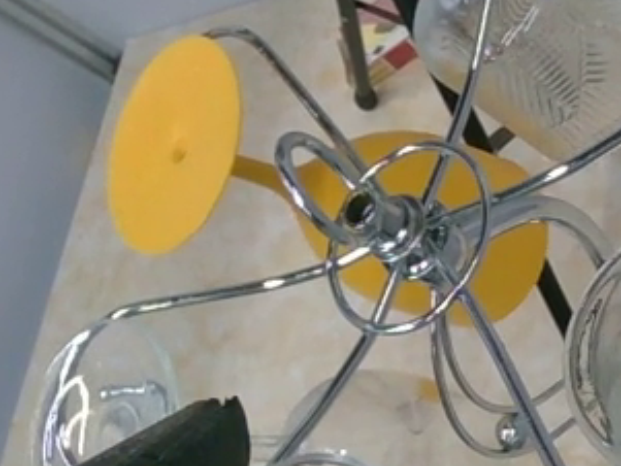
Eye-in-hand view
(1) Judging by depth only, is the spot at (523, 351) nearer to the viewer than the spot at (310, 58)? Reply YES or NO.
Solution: YES
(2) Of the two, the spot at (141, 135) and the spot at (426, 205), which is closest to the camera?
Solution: The spot at (426, 205)
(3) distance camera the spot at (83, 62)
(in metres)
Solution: 1.115m
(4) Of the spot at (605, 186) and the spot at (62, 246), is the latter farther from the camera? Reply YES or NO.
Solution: YES
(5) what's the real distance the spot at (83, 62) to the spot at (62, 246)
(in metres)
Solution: 0.213m
